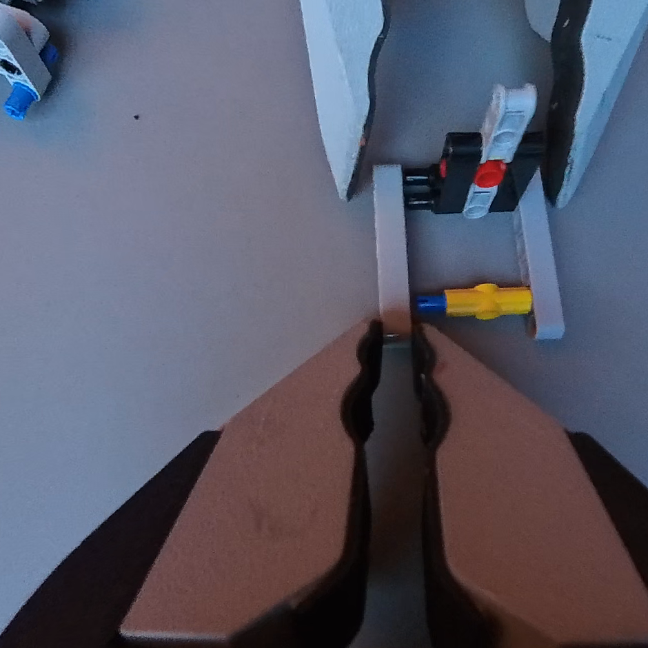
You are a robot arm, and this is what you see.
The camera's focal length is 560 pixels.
Could you estimate how far the point at <557, 138> is from the camera? I need it in inches. Round it. Digits only. 6
Please tell me the depth of the point at <296, 539> as seen from the camera. I need it in inches. Round it. Digits only. 3
Which would the camera see as farther away: the point at <87, 564> or the point at <456, 107>? point at <456, 107>
Is the point at <520, 272> farther from the camera than the point at <80, 557>? Yes.
Kindly provide the distance between the point at <456, 107> and the point at <80, 557>. I need it in inches. Round it. Digits only. 6
Please report the distance between the lens and the point at <88, 337>. I need it in inches. Round it. Digits only. 6
Could you tell me how far apart the point at <557, 138> and the point at <88, 337> really are? I need it in inches. Round it. Digits only. 5
